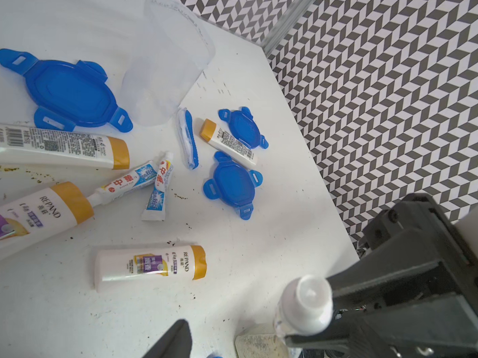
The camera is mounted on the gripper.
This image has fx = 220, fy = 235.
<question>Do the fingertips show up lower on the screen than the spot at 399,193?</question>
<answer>Yes.</answer>
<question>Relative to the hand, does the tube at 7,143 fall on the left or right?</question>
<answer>Looks like left.</answer>
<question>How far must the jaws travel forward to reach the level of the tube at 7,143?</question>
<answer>Still 14.8cm.</answer>
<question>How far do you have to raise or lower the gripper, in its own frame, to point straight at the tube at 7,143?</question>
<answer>Move 3.4cm up.</answer>
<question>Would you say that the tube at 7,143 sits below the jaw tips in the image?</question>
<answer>No.</answer>
